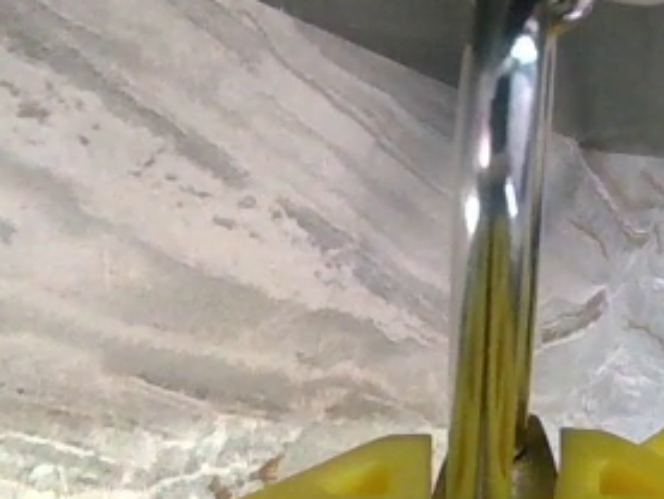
(1) Give me the depth of the shackle seen at x=495, y=209. Answer in cm. Digits only.
Solution: 6.5
(2) Give me the depth of the spot at x=636, y=397. Answer in cm. Digits only.
Solution: 20.7
(3) Give me the depth of the spot at x=413, y=421. Answer in cm. Digits only.
Solution: 15.2
(4) Give me the depth of the spot at x=269, y=317. Answer in cm. Digits only.
Solution: 12.6
(5) Give me the depth of the spot at x=75, y=147. Answer in cm. Digits only.
Solution: 10.3
(6) Give me the depth of the spot at x=634, y=159. Answer in cm. Digits only.
Solution: 19.1
(7) Along the viewing direction, how far away is the spot at x=343, y=10? Answer in cm. Digits only.
Solution: 11.0
(8) Depth of the spot at x=46, y=161 from the viewer? Answer in cm. Digits only.
Solution: 10.1
